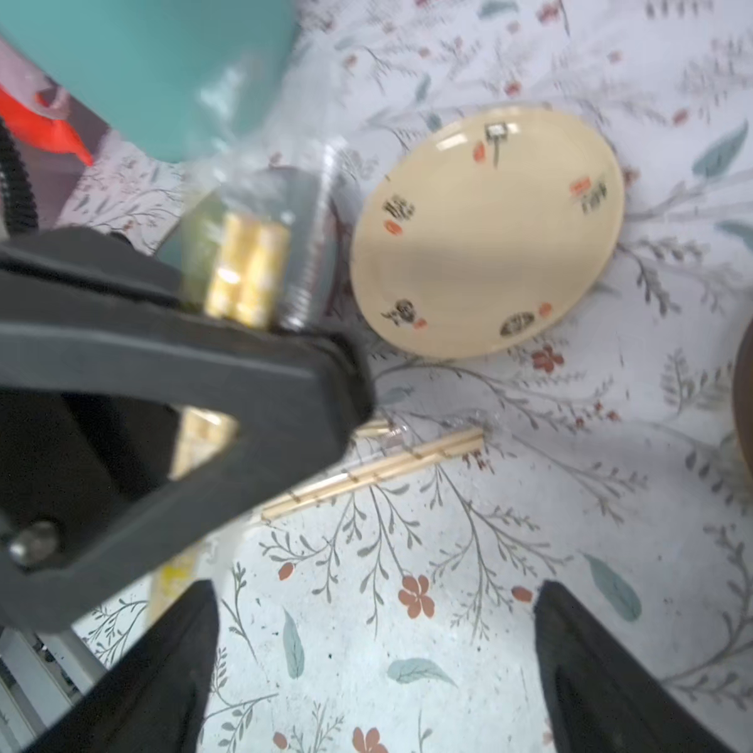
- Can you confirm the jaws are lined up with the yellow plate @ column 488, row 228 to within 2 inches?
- No.
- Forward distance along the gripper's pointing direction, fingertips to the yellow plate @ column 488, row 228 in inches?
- Approx. 7.7 inches.
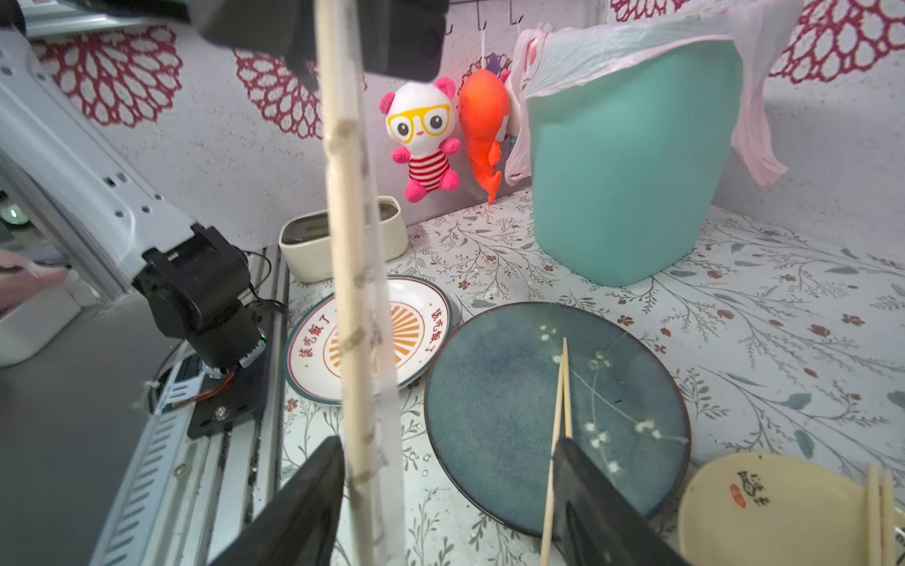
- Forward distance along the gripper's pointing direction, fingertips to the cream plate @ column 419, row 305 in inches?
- Approx. 11.9 inches.
